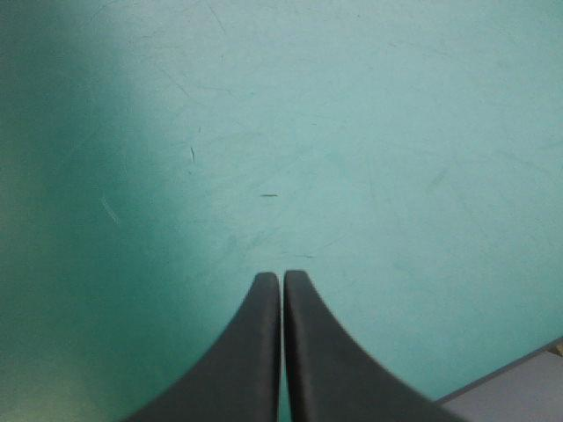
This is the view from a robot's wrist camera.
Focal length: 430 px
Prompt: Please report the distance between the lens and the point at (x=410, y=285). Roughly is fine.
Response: 23 cm

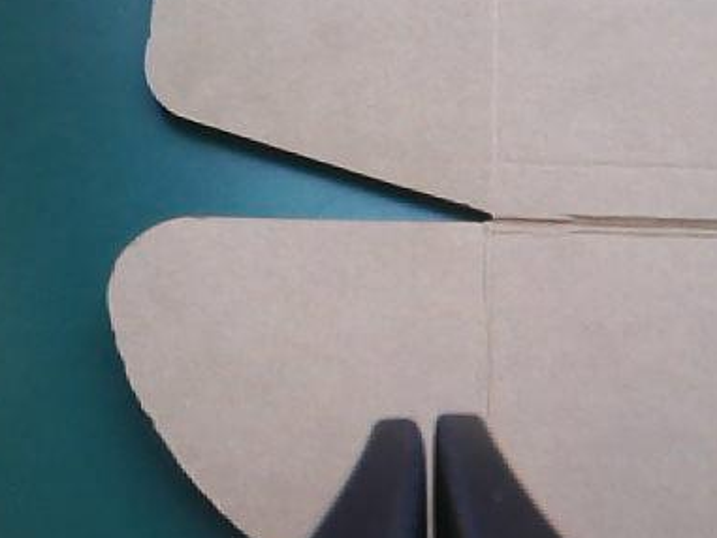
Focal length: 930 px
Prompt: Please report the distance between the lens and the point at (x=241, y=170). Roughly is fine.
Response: 26 cm

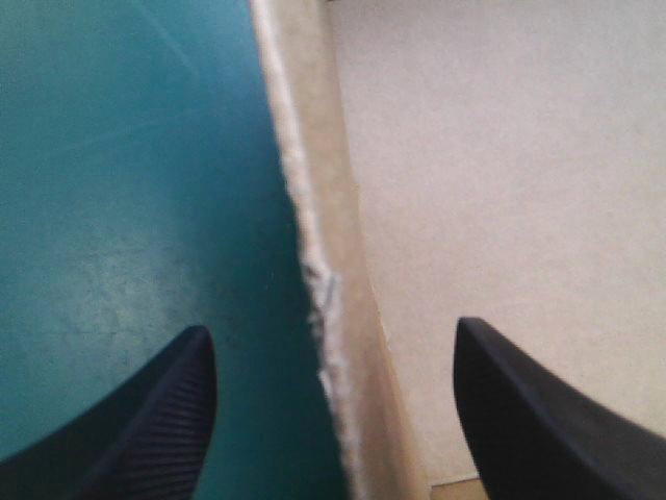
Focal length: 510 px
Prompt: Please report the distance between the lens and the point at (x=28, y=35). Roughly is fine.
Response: 17 cm

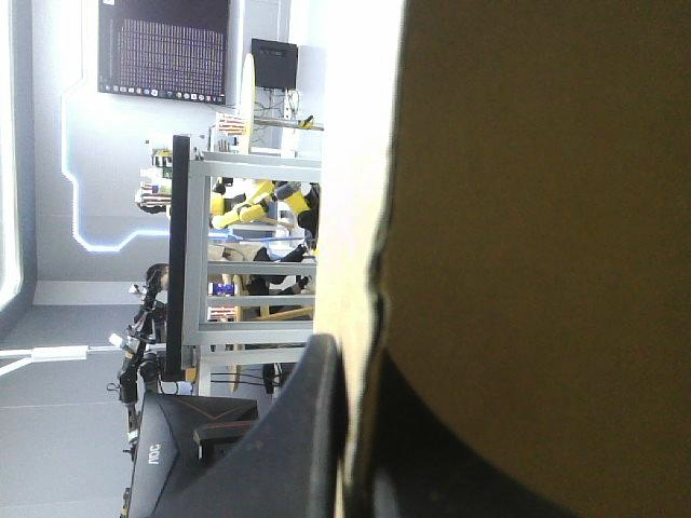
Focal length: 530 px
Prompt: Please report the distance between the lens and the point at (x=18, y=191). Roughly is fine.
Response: 506 cm

